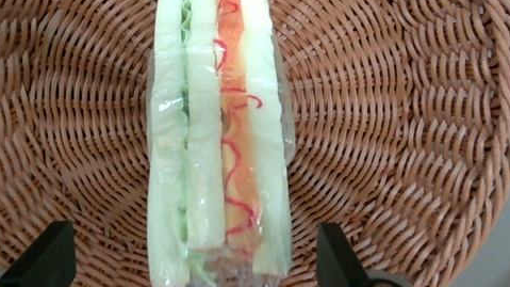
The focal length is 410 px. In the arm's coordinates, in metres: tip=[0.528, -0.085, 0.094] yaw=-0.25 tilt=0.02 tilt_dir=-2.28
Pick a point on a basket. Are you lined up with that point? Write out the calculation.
Basket: at (398, 15)
Going straight down, the gripper lands at: (199, 228)
Error right in the picture ≈ 0.104 m
Error up in the picture ≈ 0.082 m
Picture right, in the arm's axes = (cos(yaw), sin(yaw)) = (cos(-0.25), sin(-0.25)) = (0.969, -0.247)
Picture up, in the arm's axes = (-sin(yaw), cos(yaw)) = (0.247, 0.969)
Move = error right · picture right + error up · picture up = 0.104 · (0.969, -0.247) + 0.082 · (0.247, 0.969) = (0.121, 0.054) m
New position = tip + move = (0.528, -0.085) + (0.121, 0.054) = (0.649, -0.031) m
Distance to move = √(0.121² + 0.054²) = 0.133 m
Lined up (within 0.02 m)? 0.133 ≥ 0.02, so no
